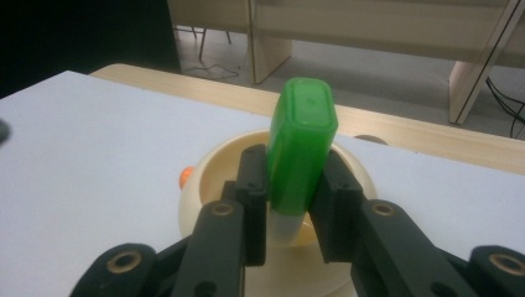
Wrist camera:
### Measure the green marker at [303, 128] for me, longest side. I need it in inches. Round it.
2

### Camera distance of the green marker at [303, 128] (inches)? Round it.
3

